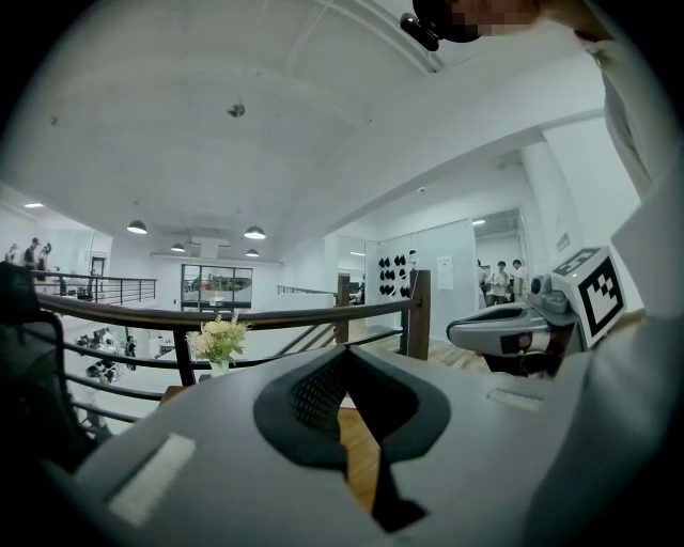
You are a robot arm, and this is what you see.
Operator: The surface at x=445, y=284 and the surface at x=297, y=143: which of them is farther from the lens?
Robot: The surface at x=445, y=284
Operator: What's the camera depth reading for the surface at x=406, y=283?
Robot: 3.74 m
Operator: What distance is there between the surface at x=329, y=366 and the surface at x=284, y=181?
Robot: 3.92 m
